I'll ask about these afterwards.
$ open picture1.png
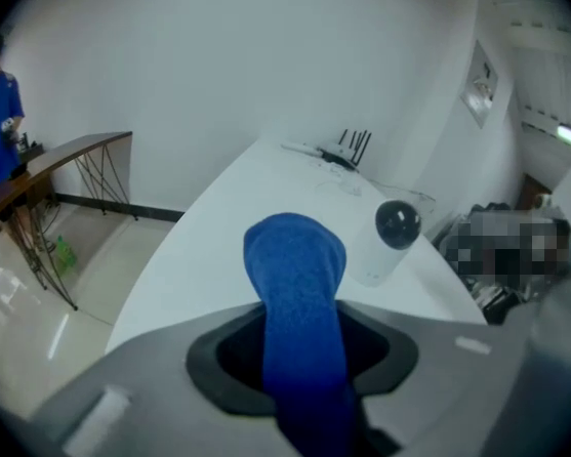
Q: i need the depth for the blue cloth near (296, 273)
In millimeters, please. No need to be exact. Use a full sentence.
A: The blue cloth near (296, 273) has a depth from the camera of 94 millimetres.
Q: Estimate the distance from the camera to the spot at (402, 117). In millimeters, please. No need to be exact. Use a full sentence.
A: The photo places the spot at (402, 117) at a depth of 763 millimetres.
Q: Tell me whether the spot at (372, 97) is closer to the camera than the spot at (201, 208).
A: No
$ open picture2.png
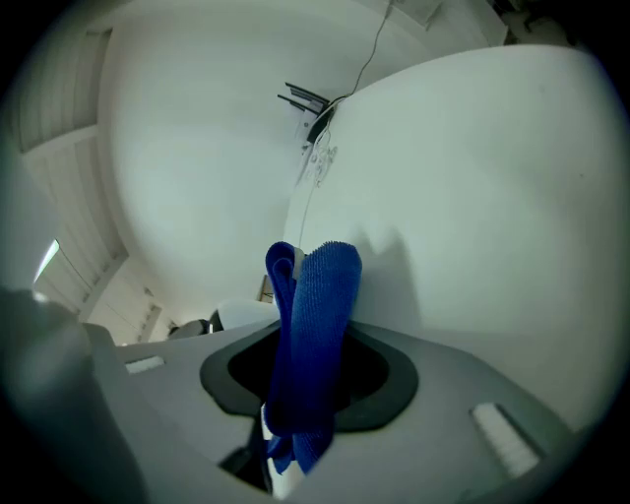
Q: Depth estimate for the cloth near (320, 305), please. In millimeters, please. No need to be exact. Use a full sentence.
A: The depth at the cloth near (320, 305) is 76 millimetres.
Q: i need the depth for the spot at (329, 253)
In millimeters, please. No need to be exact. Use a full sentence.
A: The z-distance from the camera to the spot at (329, 253) is 85 millimetres.
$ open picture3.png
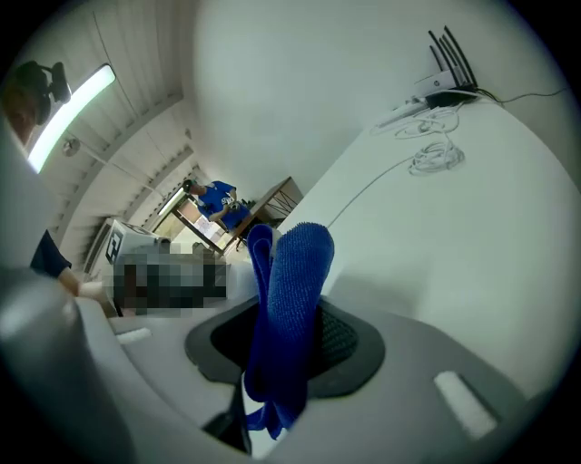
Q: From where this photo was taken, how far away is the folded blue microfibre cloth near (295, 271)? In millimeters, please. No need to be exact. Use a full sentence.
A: Measured from the camera, the folded blue microfibre cloth near (295, 271) is 76 millimetres away.
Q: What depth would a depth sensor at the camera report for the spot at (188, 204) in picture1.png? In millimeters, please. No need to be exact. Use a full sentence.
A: The depth of the spot at (188, 204) in picture1.png is 1074 millimetres.
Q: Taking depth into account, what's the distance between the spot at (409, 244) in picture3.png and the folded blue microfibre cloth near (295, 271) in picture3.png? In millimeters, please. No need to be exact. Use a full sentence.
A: Going straight from the spot at (409, 244) in picture3.png to the folded blue microfibre cloth near (295, 271) in picture3.png covers 130 millimetres.
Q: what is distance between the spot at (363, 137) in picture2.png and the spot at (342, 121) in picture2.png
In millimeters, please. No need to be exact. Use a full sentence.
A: The distance from the spot at (363, 137) in picture2.png to the spot at (342, 121) in picture2.png is 216 millimetres.
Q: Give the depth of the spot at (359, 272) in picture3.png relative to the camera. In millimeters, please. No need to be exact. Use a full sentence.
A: The depth at the spot at (359, 272) in picture3.png is 141 millimetres.
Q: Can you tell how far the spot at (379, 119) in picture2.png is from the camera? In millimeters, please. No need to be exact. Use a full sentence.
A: The depth of the spot at (379, 119) in picture2.png is 135 millimetres.
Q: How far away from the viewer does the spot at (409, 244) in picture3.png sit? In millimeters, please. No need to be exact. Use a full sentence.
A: Relative to the camera, the spot at (409, 244) in picture3.png sits at a depth of 116 millimetres.
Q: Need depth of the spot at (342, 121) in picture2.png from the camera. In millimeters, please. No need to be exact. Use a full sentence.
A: As far as I can tell, the spot at (342, 121) in picture2.png is 303 millimetres from the camera.
